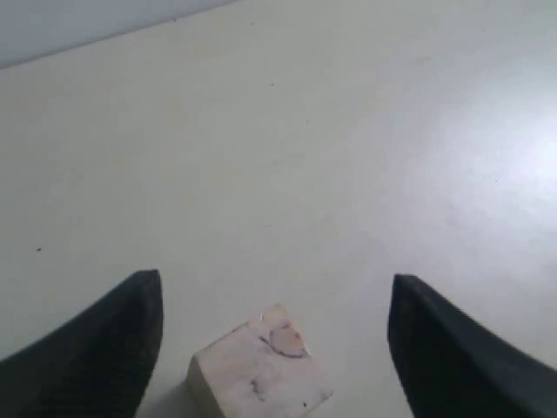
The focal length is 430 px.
> what's the forward distance to the small wood cube at pixel (260, 374) from the fingertips along the tool axis
1.5 centimetres
> How far should the hand move laterally to line up with the small wood cube at pixel (260, 374)?
0.7 centimetres left
